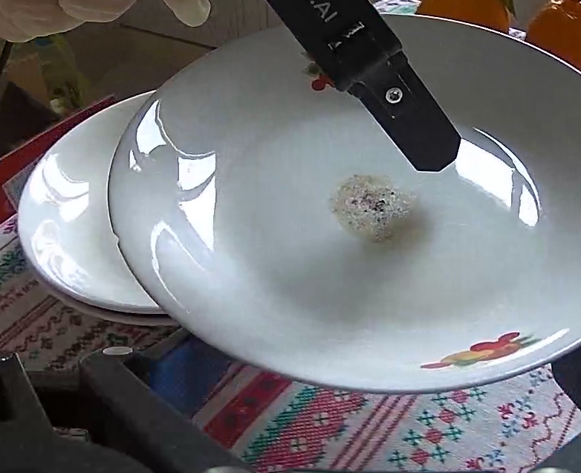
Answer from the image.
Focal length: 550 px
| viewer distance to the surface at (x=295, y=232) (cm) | 17 |
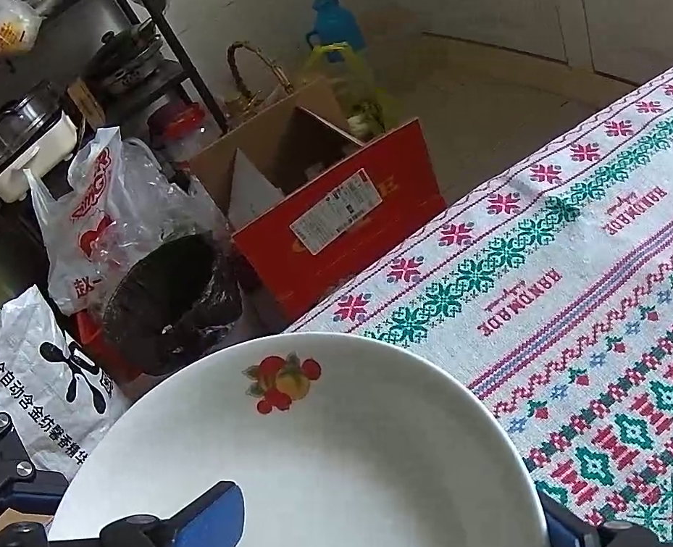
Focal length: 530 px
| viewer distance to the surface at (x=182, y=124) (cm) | 132 |
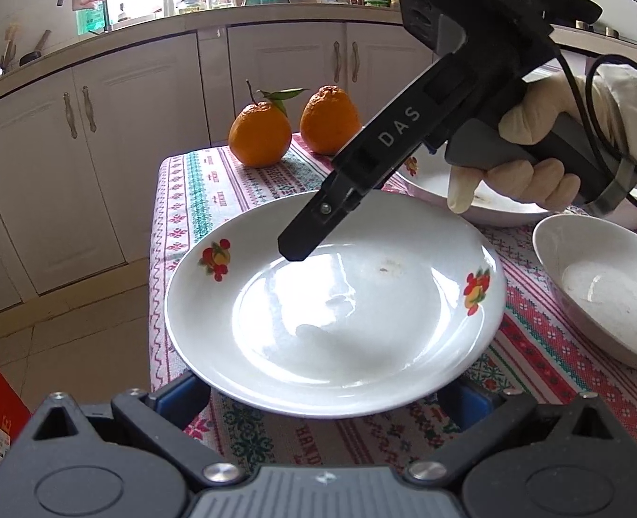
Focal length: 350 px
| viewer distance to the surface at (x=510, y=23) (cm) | 12 |
